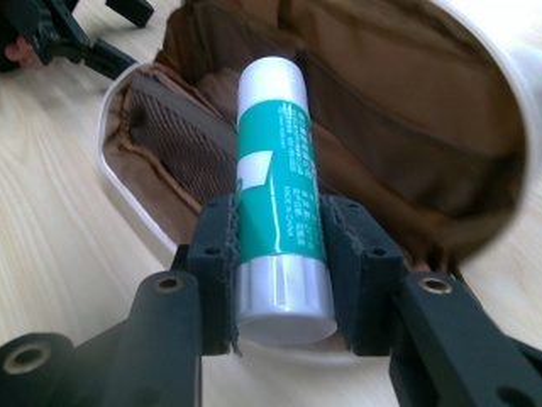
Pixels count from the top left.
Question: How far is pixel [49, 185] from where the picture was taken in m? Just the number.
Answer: 0.237

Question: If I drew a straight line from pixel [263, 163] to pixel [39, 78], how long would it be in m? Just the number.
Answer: 0.299

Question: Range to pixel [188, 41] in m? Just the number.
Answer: 0.255

